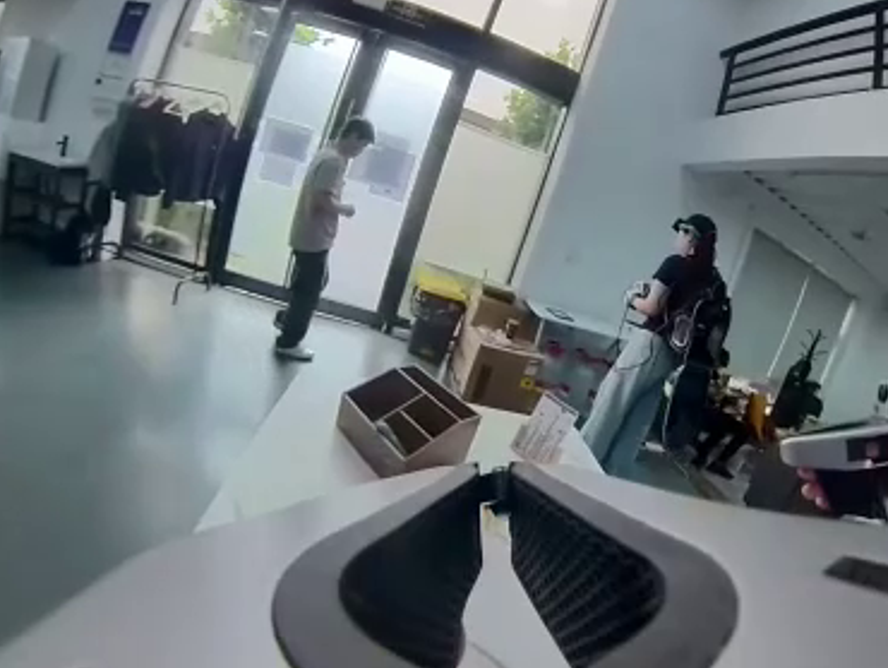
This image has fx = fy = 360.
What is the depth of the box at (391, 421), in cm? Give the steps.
Real span ≈ 23.4 cm
Endpoints: (340, 431), (468, 408)
Apparent span = √((468 - 340)² + (431 - 408)²) = 130 px
Depth = focal length · real span / apparent span = 360 · 23.4 / 130 = 64.8 cm
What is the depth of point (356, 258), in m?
3.012
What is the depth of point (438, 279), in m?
3.152
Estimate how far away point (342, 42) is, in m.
2.582
